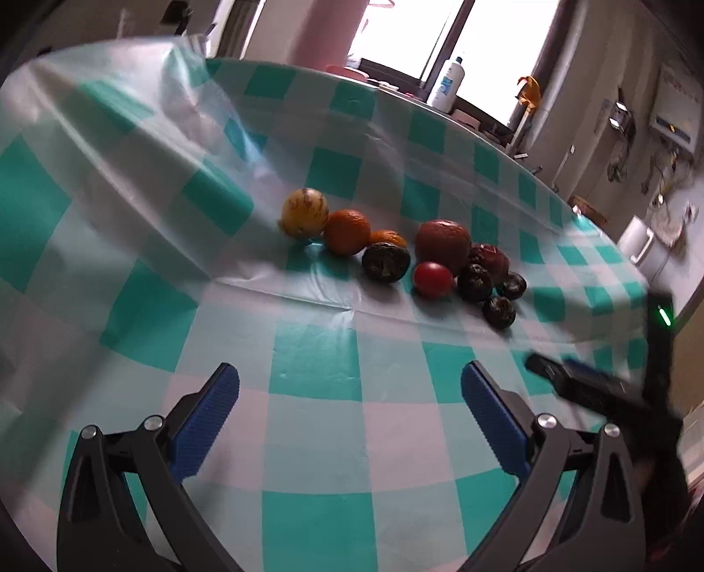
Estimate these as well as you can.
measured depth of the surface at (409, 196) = 312 mm
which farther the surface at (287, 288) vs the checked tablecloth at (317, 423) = the surface at (287, 288)
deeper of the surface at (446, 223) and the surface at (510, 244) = the surface at (510, 244)
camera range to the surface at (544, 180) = 891 mm
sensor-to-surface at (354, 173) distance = 293 mm
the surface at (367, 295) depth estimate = 232 mm
